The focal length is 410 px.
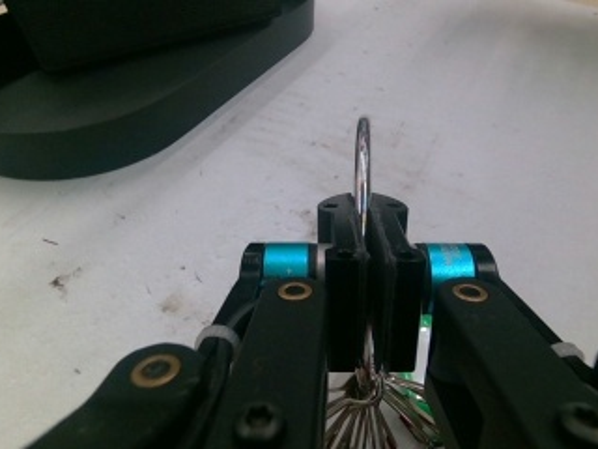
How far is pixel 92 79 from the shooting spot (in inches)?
11.21

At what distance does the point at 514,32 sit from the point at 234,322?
39.4 cm

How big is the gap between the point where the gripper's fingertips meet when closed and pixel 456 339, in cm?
5.1

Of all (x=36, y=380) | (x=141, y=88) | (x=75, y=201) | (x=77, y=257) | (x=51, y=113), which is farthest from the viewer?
(x=141, y=88)

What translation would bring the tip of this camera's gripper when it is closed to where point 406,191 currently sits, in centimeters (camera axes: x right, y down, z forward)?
(4.2, -2.5, 10.4)

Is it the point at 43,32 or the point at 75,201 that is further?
the point at 43,32

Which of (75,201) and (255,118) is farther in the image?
(255,118)

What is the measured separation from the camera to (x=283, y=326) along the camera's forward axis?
0.06 metres

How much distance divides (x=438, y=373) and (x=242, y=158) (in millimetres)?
183

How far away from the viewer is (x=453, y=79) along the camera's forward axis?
11.66 inches

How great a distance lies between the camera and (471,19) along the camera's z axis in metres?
0.37

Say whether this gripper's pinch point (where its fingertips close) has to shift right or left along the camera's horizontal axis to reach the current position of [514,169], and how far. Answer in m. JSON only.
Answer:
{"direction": "right", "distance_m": 0.110}

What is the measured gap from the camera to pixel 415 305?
0.265 feet

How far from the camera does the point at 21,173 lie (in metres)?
0.22

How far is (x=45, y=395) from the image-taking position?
149 millimetres

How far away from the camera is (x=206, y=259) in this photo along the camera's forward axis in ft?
0.62

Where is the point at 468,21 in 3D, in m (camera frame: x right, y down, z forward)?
(0.157, -0.188, 0.365)

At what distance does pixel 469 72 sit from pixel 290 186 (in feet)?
0.61

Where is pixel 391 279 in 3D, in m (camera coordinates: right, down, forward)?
(0.019, 0.011, 0.081)

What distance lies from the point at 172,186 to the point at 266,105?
0.09 m

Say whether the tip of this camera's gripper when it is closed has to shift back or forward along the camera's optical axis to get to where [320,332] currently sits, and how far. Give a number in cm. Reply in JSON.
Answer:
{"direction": "back", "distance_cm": 5.0}

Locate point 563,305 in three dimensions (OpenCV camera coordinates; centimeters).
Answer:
(11.6, 3.6, 17.1)

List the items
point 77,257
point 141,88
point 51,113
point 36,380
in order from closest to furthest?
point 36,380 → point 77,257 → point 51,113 → point 141,88

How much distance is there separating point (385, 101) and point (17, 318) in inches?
9.29

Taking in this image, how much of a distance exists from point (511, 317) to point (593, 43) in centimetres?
39.9

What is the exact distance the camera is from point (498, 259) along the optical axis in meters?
0.19
